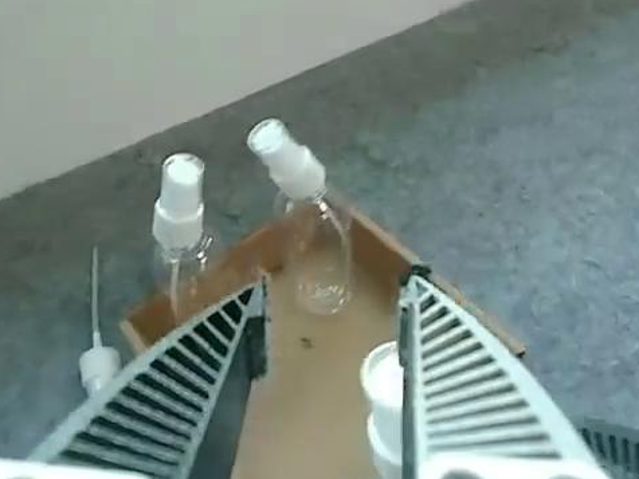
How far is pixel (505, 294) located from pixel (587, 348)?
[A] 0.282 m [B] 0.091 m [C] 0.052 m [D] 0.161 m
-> [C] 0.052 m
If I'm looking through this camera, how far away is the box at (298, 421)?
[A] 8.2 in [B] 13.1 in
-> [B] 13.1 in
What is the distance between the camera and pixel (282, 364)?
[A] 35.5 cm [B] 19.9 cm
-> [A] 35.5 cm
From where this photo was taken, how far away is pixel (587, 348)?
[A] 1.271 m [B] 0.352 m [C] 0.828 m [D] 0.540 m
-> [B] 0.352 m
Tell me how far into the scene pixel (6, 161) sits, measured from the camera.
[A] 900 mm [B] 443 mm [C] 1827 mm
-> [B] 443 mm
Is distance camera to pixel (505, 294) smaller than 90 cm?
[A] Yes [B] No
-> [A] Yes
